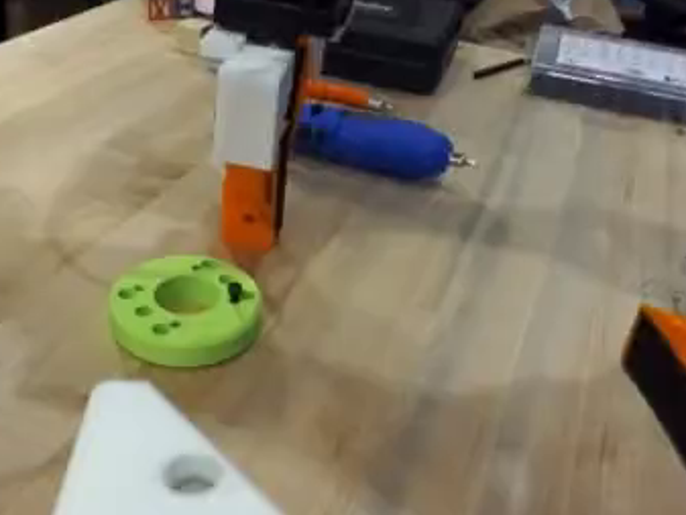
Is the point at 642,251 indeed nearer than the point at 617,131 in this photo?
Yes

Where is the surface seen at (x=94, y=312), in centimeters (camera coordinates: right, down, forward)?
(-14.9, 3.3, 43.3)

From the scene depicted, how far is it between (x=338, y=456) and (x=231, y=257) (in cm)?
18.3

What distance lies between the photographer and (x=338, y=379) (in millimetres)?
414

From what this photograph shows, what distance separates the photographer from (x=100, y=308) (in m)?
0.437

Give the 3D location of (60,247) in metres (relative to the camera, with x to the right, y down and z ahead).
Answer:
(-0.190, -0.007, 0.485)

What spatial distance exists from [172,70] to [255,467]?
0.532 metres

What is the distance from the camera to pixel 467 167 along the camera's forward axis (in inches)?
26.10

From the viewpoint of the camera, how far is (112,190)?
1.818 feet

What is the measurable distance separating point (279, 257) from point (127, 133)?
0.734ft

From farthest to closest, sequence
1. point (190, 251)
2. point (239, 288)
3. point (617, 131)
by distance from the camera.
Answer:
point (617, 131) → point (190, 251) → point (239, 288)

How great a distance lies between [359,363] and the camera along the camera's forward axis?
0.427m

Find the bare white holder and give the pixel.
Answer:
[178, 507]

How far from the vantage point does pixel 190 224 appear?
52.9 cm

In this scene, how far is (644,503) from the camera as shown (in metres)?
0.371

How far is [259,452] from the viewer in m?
0.361

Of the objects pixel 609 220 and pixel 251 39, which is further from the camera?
pixel 609 220

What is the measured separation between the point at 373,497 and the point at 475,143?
0.435 metres
